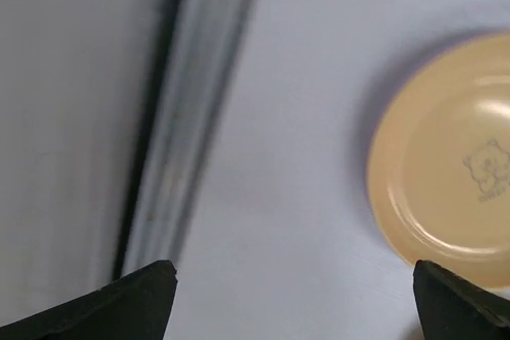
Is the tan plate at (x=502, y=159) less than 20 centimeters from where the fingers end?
no
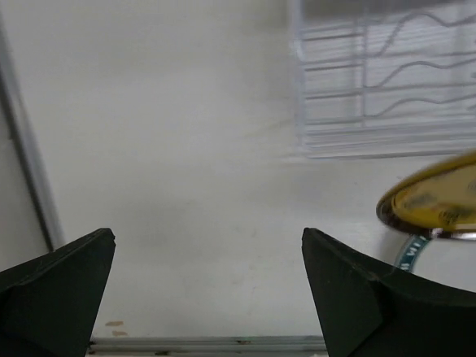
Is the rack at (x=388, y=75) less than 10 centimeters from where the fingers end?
no
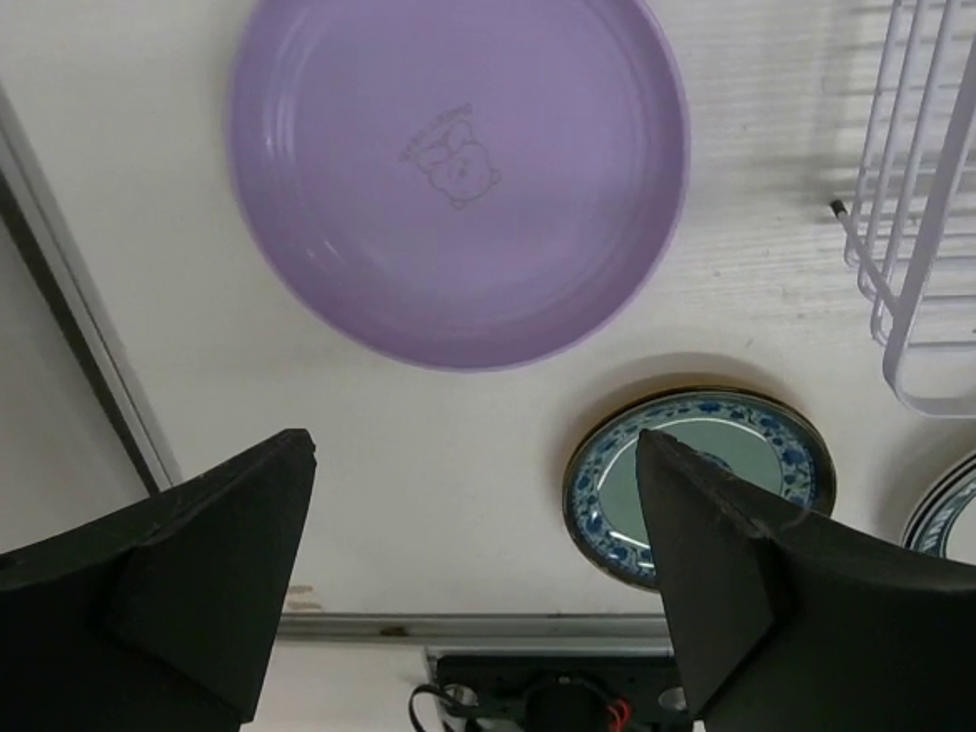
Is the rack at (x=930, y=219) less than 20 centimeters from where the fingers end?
yes
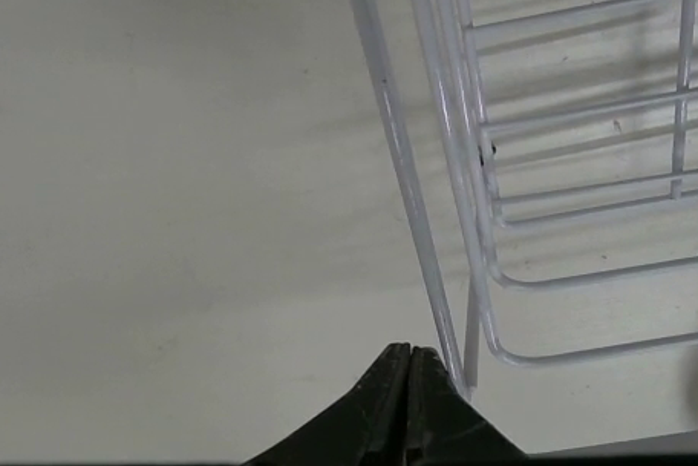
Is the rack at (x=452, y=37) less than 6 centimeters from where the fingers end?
no
